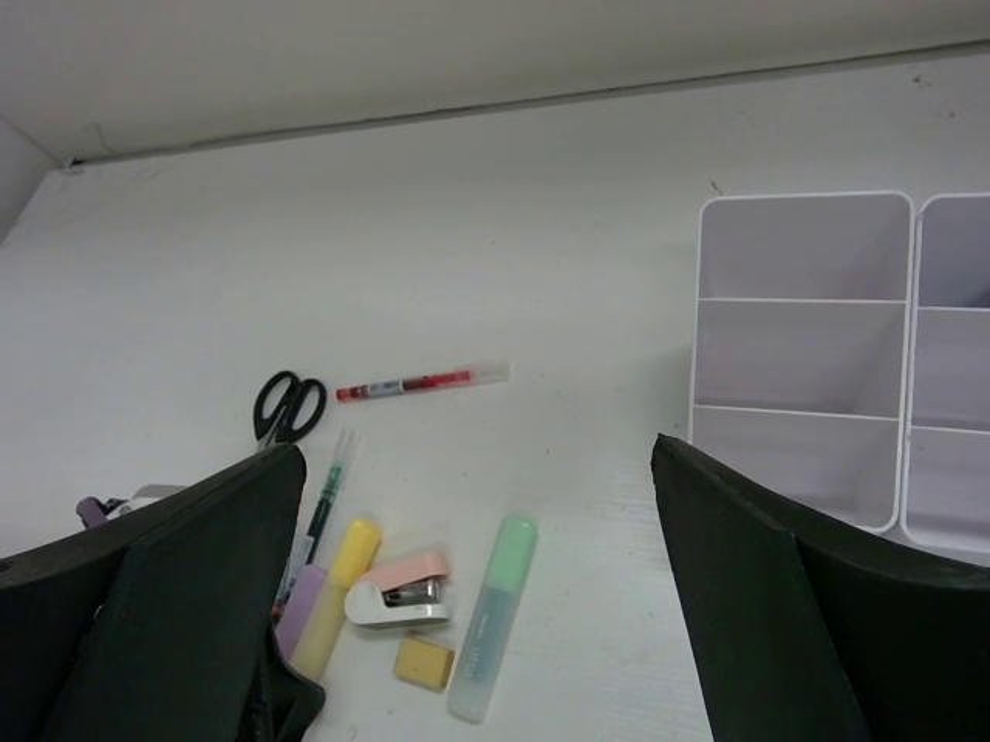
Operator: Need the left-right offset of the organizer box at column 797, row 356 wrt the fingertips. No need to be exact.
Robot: Right 17 cm
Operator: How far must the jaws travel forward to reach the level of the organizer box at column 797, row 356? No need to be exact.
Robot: 14 cm
